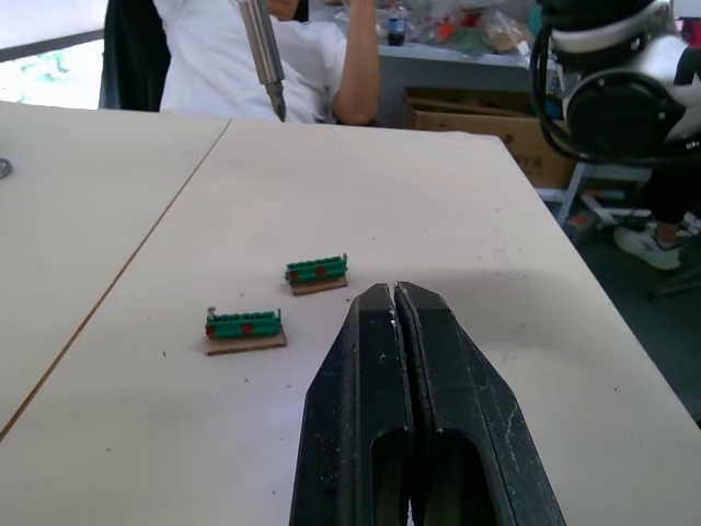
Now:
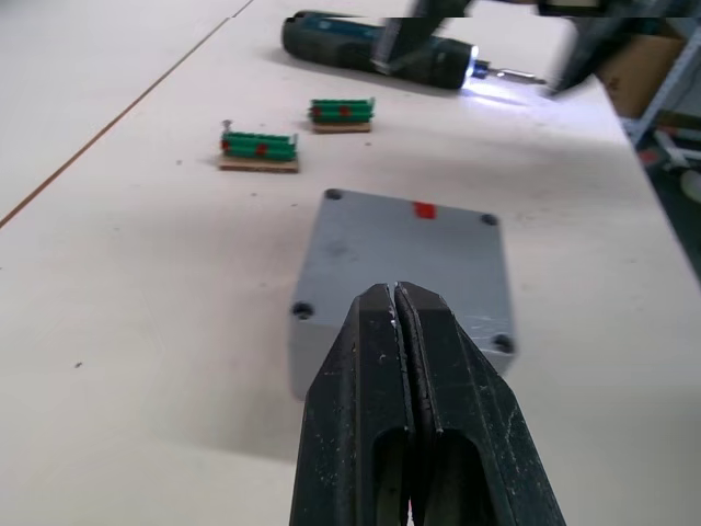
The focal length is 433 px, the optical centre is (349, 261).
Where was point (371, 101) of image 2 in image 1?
[344, 256]
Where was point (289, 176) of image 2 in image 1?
[278, 351]
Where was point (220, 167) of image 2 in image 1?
[208, 353]
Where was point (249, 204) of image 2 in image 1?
[244, 393]
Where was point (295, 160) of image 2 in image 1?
[281, 333]
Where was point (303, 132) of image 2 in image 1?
[283, 297]
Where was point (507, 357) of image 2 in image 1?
out of view
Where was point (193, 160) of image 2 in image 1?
[179, 349]
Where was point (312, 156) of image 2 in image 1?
[296, 322]
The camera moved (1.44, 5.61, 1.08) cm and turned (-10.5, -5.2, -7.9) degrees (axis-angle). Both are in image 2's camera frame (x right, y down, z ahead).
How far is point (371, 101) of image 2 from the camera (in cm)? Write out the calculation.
Same point in image 1: (344, 256)
Lens distortion: small
Corrected for the turn = (344, 256) rotated by (10.5, 5.2, 7.9) degrees = (390, 178)
Parallax in y = 178 - 101 = 77 px
Pixels from centre = 178 - 261 = -83 px
Depth = (focal length · move down - pixels from centre · move ahead) / parallax = (433 · 5.61 - (-83) · 1.08) / 77 = (2429.13 - (-89.64)) / 77 = 2518.77 / 77 = 32.7 cm
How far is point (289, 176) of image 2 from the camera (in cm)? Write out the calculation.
Same point in image 1: (278, 351)
Lens distortion: small
Corrected for the turn = (278, 351) rotated by (10.5, 5.2, 7.9) degrees = (313, 262)
Parallax in y = 262 - 176 = 86 px
Pixels from centre = 262 - 261 = 1 px
Depth = (focal length · move down - pixels from centre · move ahead) / parallax = (433 · 5.61 - 1 · 1.08) / 86 = (2429.13 - 1.08) / 86 = 2428.05 / 86 = 28.2 cm
